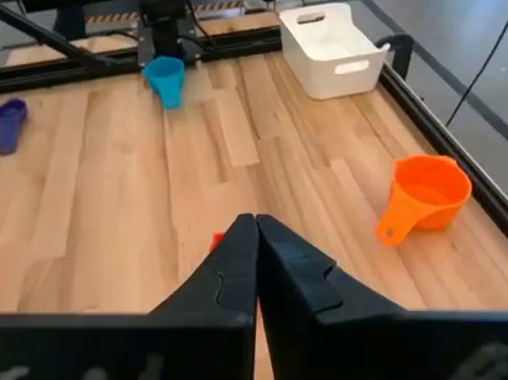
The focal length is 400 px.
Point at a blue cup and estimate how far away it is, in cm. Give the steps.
Pixel: (165, 70)
Opposite edges: (148, 83), (183, 83)
Span in the image = 183 − 148 = 35 px
Real span ≈ 6.0 cm
Distance = focal length × real span / span in the image = 400 × 6.0 / 35 = 68.6 cm
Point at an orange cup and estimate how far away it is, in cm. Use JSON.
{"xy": [430, 183], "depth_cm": 50.3}
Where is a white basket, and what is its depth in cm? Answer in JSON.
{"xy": [335, 59], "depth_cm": 62.7}
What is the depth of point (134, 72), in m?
0.80
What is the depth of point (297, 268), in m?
0.07
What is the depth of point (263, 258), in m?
0.09
